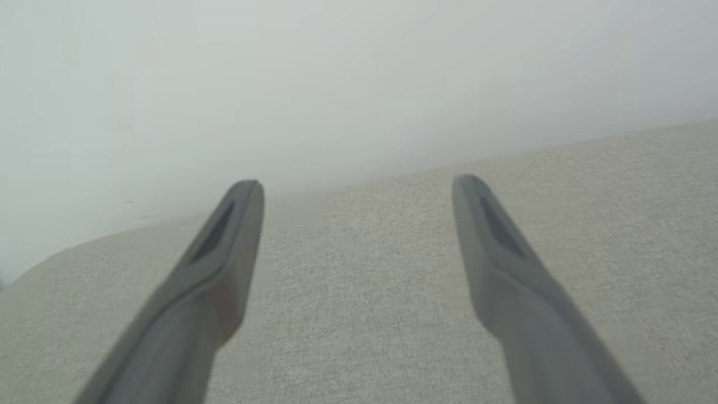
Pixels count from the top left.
How far is the point at (295, 61) from me, looking through this camera? 55.4 cm
Between the point at (674, 305) and the point at (489, 101), what's closest to the camera? The point at (674, 305)
Find the real distance, not the image one, between the point at (366, 143) and the point at (304, 8). 18.5 cm
What's the range from the camera to the point at (387, 257)? 35.2 cm
Tell me whether the point at (304, 8) is closer to the camera than the point at (518, 148). (yes/no) Yes
